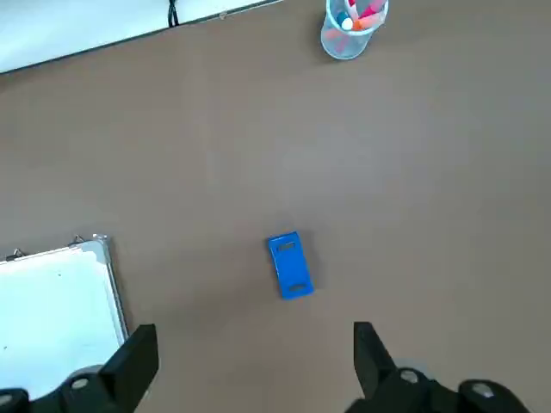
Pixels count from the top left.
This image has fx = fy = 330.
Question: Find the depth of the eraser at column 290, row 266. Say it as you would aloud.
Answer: twenty-two inches

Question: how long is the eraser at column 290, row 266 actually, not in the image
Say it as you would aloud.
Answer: four inches

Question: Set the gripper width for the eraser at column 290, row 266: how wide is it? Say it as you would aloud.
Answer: two inches

